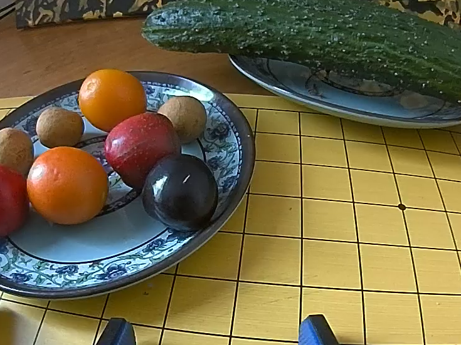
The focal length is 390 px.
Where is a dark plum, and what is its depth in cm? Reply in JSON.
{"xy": [180, 193], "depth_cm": 13.4}
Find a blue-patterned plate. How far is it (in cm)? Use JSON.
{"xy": [118, 273], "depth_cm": 13.3}
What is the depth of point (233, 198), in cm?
14.5
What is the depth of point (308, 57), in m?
0.186
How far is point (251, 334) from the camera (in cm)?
12.9
